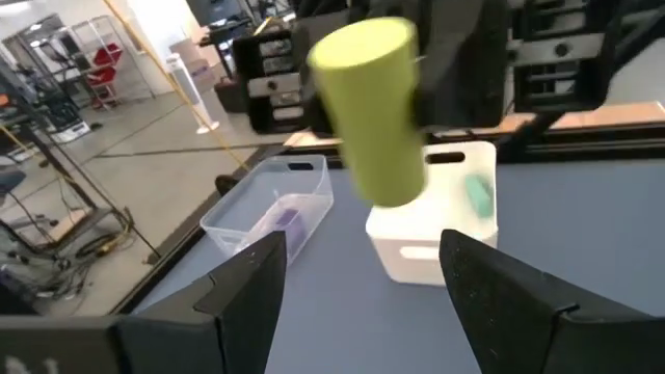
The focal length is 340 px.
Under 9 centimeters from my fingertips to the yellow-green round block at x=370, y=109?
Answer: Yes.
